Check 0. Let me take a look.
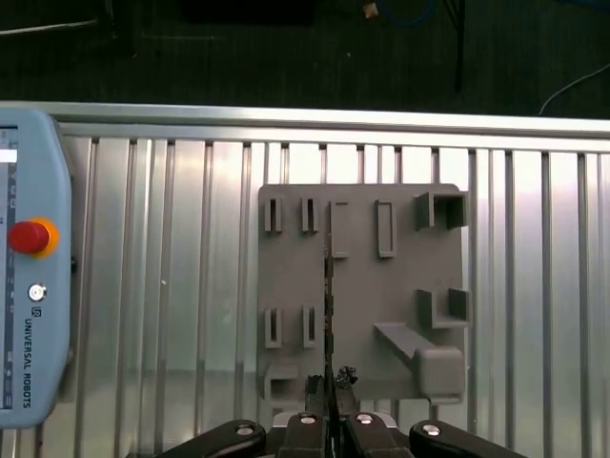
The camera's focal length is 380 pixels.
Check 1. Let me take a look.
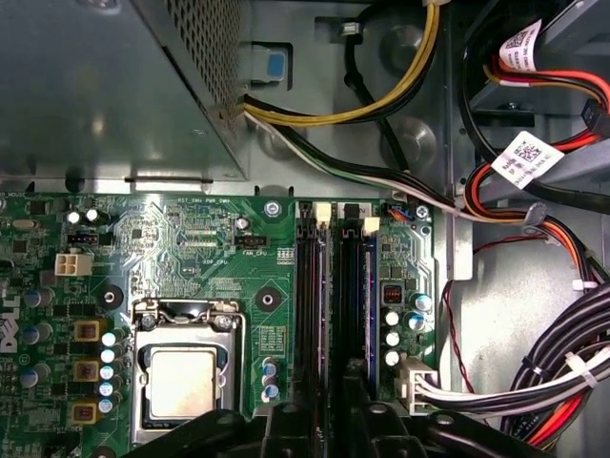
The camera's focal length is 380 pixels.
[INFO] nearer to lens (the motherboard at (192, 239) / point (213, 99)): point (213, 99)
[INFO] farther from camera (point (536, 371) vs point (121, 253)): point (121, 253)
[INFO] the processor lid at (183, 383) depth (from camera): 17.2cm
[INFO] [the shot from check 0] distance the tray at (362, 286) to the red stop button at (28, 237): 30.6cm
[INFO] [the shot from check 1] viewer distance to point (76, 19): 6.1cm
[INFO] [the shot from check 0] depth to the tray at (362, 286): 38.0cm
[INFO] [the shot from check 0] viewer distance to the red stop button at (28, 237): 32.2cm
